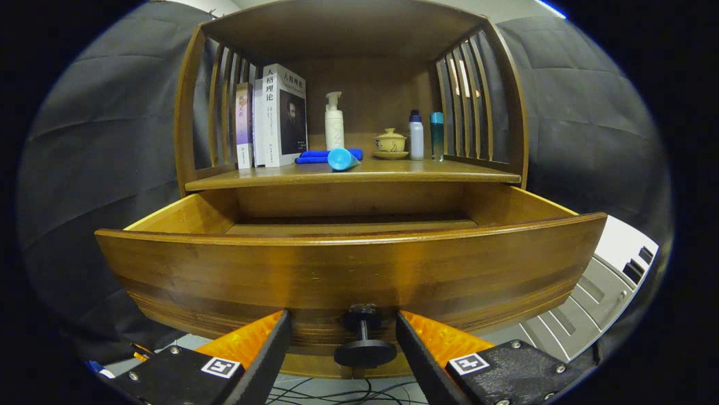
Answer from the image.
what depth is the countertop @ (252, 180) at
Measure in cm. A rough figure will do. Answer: 28 centimeters, roughly.
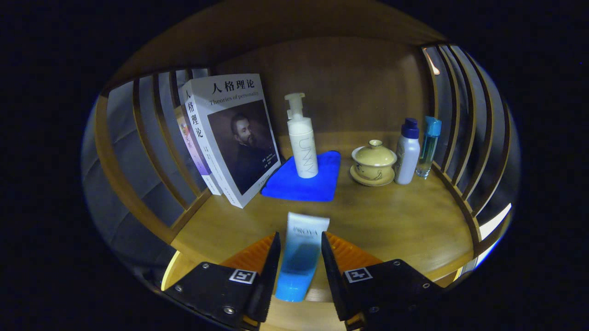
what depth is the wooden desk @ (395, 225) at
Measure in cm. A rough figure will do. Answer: 18 centimeters, roughly.
